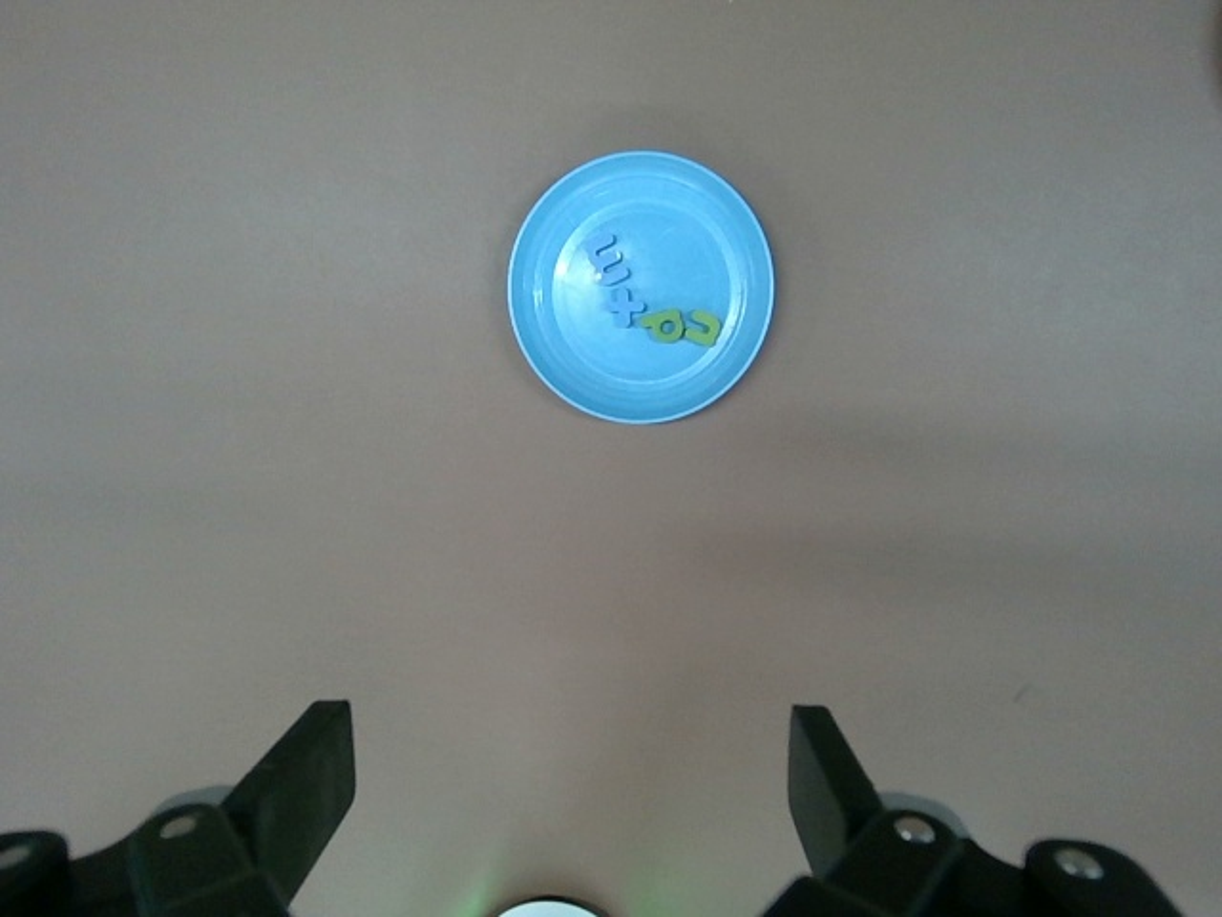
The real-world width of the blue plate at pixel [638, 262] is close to 20 cm.
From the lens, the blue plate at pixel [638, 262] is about 57 cm away.
